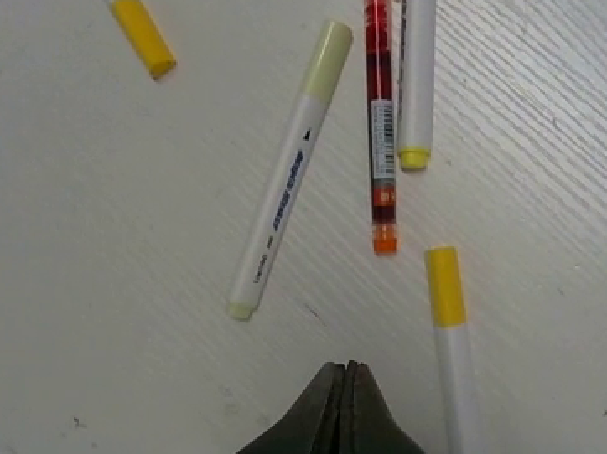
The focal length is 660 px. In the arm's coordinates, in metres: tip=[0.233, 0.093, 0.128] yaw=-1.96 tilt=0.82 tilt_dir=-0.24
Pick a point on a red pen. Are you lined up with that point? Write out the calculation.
Red pen: at (378, 96)
Going straight down, the gripper lands at: (404, 326)
Error right in the image ≈ -0.010 m
Error up in the image ≈ 0.090 m
Image right, in the arm's axes = (cos(yaw), sin(yaw)) = (cos(-1.96), sin(-1.96)) = (-0.379, -0.925)
Image up, in the arm's axes = (-sin(yaw), cos(yaw)) = (0.925, -0.379)
Move = error right * image right + error up * image up = -0.010 * (-0.379, -0.925) + 0.090 * (0.925, -0.379) = (0.087, -0.025) m
Target = tip + move = (0.233, 0.093) + (0.087, -0.025) = (0.320, 0.068) m
Length of the move = sqrt(0.087^2 + (-0.025)^2) = 0.091 m
Lined up (within 0.02 m)? 0.091 >= 0.02, so no
